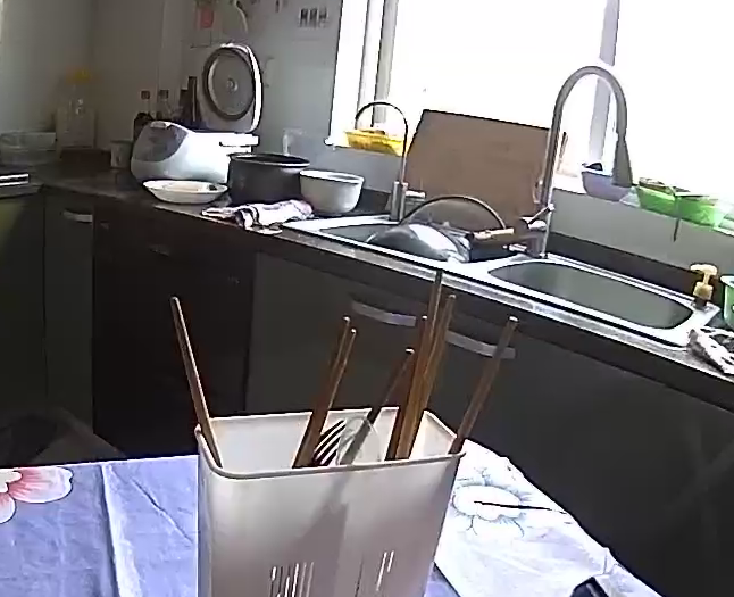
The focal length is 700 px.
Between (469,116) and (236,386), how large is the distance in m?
0.862

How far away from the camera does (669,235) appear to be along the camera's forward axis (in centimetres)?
140.0

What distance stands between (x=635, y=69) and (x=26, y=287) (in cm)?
173.2

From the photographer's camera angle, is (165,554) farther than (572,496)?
No

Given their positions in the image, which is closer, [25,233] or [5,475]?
[5,475]

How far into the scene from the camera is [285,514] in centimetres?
34.0

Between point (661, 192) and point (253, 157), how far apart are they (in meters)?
0.972

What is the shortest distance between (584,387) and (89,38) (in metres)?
2.257

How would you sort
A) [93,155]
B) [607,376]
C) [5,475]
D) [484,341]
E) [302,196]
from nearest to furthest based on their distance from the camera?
[5,475], [607,376], [484,341], [302,196], [93,155]

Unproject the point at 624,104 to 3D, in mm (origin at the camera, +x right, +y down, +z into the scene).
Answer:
(477, -364, 1196)

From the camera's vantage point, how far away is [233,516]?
331 mm

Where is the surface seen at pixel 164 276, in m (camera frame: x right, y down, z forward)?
(-0.458, -0.055, 1.547)

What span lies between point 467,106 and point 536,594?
4.997 ft

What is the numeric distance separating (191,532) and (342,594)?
18.8 centimetres

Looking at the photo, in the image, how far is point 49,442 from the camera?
192.7cm

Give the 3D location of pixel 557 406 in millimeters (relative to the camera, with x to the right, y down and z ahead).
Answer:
(286, 154, 1008)

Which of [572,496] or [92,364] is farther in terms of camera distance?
[92,364]

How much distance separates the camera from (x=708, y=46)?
1413mm

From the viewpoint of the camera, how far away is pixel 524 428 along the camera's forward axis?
1.048 meters

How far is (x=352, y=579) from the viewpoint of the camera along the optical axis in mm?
375

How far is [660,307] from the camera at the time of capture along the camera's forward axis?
1.283m

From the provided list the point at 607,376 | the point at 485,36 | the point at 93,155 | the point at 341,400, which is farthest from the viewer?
the point at 93,155

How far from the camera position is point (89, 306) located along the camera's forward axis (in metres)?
1.781
